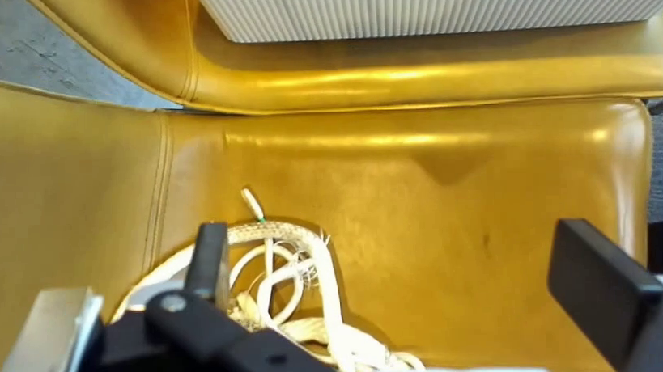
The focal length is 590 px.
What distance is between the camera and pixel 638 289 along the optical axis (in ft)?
0.412

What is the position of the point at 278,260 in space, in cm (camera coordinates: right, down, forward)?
(-4.7, 6.5, 51.3)

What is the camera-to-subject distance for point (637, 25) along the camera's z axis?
0.491 meters

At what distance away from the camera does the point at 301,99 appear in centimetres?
51.3

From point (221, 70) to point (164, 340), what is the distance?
1.383 ft

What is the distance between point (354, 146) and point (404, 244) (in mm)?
94

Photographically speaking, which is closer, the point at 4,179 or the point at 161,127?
the point at 4,179

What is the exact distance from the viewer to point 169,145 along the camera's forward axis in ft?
1.632

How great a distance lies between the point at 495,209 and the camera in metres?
0.502

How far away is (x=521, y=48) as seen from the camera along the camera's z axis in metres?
0.494

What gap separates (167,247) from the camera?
501 mm

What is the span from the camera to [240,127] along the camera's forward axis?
1.714 feet

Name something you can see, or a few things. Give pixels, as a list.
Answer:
- rope (331, 293)

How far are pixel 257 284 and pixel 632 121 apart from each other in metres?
0.332

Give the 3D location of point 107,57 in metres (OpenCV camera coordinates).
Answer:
(-0.165, -0.094, 0.425)

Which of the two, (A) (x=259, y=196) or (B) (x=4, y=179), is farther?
(A) (x=259, y=196)

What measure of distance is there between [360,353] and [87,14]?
1.089 feet
